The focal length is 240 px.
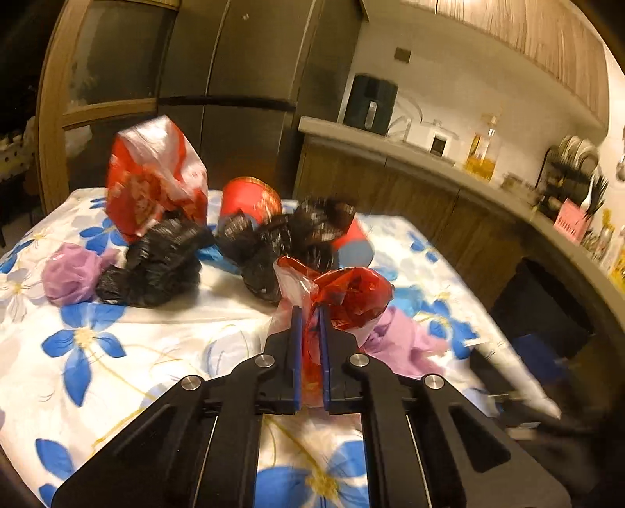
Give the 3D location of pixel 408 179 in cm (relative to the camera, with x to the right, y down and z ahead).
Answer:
(34.5, -26.7, 77.5)

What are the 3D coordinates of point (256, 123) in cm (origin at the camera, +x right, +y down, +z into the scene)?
(-18.5, -44.7, 71.9)

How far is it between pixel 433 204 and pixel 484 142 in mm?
526

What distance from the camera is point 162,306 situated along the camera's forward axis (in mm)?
173

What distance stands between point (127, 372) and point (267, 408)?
0.405 feet

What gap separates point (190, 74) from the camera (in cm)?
68.3

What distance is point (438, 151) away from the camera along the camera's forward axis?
2.833ft

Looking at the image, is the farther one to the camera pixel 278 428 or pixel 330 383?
pixel 278 428

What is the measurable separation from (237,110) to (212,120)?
0.389 ft

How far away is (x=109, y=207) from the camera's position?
5.41 inches

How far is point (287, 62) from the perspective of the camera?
58.7cm

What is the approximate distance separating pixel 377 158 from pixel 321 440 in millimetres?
832

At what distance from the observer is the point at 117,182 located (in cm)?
13.5

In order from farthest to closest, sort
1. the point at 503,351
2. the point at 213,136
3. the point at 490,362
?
1. the point at 213,136
2. the point at 503,351
3. the point at 490,362

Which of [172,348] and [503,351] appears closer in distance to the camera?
[172,348]

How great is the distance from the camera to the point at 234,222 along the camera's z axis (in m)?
0.19

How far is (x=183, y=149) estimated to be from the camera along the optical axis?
0.19m

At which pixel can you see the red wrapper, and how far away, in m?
[351, 293], 0.119 m
